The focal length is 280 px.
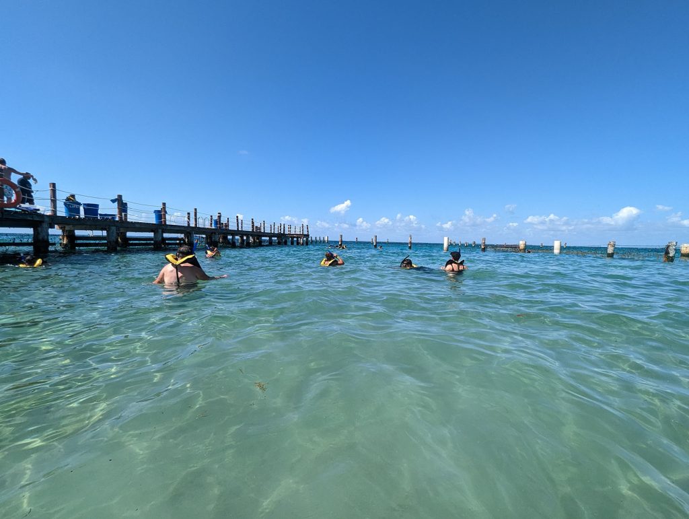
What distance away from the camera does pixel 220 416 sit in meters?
2.45

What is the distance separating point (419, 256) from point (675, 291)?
2215cm

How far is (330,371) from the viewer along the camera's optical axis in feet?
10.7

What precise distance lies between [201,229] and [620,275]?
30560 mm

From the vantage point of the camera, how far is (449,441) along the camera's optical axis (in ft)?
7.20

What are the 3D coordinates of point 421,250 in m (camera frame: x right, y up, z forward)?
(15.95, 1.95, 57.66)

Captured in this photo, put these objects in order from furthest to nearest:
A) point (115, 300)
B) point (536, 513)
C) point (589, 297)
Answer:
point (589, 297), point (115, 300), point (536, 513)

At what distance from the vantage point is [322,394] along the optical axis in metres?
2.81

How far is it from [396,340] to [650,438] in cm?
264

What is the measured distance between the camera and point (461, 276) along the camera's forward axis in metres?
11.7

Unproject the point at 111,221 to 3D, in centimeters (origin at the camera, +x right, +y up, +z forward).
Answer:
(-1538, 249, 1838)

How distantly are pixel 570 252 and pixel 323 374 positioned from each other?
4502 cm

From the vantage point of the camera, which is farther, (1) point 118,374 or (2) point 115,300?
(2) point 115,300

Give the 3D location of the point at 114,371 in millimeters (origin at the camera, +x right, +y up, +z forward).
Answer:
(-2675, -1300, 3242)

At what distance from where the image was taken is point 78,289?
7441 mm

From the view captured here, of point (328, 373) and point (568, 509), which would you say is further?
point (328, 373)

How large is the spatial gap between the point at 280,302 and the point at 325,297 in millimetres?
1174

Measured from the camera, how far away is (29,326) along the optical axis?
459 centimetres

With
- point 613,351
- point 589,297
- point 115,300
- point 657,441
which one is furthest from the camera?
point 589,297

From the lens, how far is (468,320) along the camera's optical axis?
5.36m

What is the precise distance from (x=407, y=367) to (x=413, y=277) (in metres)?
8.13

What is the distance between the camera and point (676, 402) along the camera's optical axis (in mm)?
2775

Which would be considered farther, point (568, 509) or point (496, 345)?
point (496, 345)
